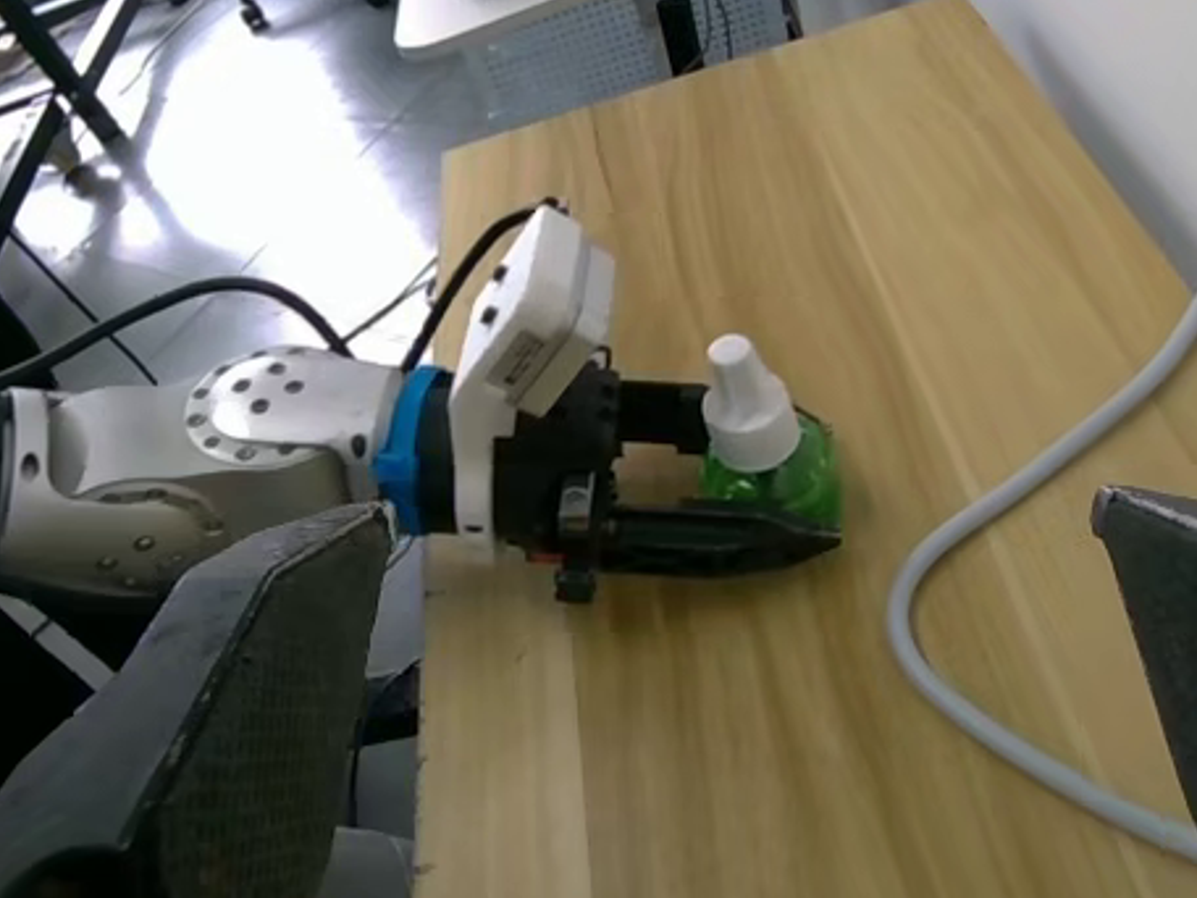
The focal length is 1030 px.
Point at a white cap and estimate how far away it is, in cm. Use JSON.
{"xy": [752, 421], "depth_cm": 33.1}
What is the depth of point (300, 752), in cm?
7.8
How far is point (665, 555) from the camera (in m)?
0.334
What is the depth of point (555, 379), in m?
0.303
